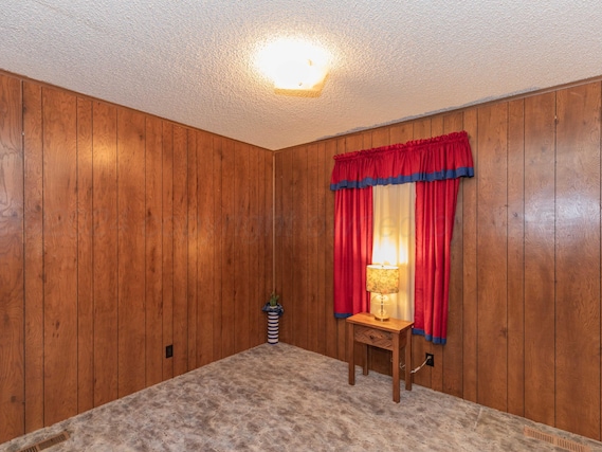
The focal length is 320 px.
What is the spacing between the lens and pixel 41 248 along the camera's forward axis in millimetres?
2212

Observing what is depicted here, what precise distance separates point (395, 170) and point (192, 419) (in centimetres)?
269

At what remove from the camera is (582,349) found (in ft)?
7.56

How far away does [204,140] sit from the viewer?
3.32 m

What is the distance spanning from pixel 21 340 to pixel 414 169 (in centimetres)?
331

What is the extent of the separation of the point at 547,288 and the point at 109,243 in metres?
3.38

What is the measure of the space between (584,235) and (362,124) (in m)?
1.91

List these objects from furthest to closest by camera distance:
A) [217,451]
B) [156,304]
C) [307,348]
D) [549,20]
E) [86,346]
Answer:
[307,348], [156,304], [86,346], [217,451], [549,20]

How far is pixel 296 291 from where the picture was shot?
3919mm

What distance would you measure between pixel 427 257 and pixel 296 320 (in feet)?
5.83

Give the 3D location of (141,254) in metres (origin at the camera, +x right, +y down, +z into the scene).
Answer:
(-1.41, 0.25, 2.79)

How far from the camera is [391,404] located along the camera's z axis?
2645 mm

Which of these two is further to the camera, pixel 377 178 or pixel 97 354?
pixel 377 178

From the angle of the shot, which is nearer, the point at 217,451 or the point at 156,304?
the point at 217,451

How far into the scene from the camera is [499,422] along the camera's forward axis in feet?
7.94

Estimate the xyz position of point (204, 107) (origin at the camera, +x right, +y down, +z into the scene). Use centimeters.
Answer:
(-81, -100, 268)

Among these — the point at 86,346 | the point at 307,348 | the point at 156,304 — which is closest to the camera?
the point at 86,346

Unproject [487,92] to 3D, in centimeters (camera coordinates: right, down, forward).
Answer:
(138, -99, 246)

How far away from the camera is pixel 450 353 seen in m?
2.82

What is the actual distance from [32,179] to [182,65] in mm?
1337

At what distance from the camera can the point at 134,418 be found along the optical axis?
2.36 m

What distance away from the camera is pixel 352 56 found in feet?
6.32

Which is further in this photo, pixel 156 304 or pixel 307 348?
pixel 307 348
